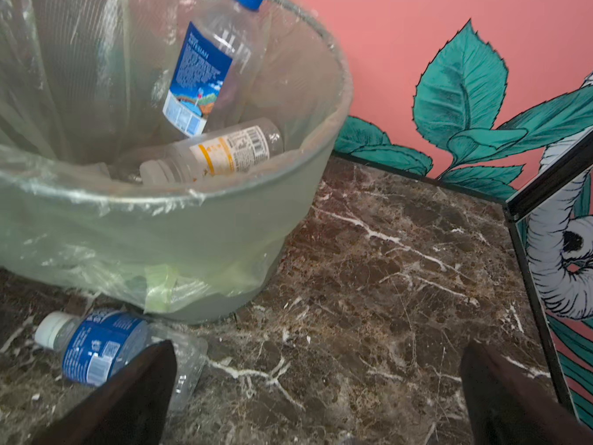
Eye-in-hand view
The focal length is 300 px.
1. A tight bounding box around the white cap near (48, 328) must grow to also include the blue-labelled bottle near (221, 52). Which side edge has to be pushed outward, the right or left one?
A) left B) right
B) right
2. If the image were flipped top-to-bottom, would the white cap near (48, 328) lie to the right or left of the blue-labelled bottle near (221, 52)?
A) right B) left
B) left
